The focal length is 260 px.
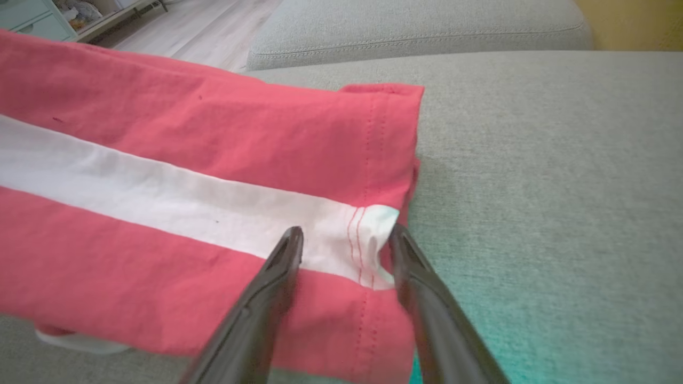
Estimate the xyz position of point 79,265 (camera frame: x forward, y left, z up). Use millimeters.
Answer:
(92, 95, -19)

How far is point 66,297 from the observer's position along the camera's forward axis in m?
0.086

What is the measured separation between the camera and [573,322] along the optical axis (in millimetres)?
93

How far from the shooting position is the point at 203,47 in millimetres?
1526

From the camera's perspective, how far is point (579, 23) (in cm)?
35.4

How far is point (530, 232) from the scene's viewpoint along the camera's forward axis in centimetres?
11.5

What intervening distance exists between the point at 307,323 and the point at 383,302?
1.07 inches

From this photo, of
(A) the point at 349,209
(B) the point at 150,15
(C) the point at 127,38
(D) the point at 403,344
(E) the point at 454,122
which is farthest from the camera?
(B) the point at 150,15

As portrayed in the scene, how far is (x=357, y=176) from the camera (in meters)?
0.108

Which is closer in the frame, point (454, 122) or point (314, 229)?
point (314, 229)

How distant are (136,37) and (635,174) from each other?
9.343 feet

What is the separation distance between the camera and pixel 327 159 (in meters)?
0.108

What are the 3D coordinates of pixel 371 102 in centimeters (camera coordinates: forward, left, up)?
(10.7, -1.2, 4.5)

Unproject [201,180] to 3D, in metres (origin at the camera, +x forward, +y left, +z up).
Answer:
(0.115, 0.061, 0.014)

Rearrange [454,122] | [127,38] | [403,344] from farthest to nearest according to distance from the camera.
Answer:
[127,38] > [454,122] > [403,344]

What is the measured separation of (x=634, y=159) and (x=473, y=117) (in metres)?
0.085

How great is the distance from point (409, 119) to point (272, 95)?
0.197 ft

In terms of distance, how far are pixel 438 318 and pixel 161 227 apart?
10.9 centimetres

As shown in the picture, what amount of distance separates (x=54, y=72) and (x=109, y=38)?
3014mm

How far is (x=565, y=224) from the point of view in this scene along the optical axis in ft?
0.375

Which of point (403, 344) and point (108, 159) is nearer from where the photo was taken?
point (403, 344)

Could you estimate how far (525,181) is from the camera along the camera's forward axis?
5.17 inches

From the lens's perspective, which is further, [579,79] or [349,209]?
[579,79]
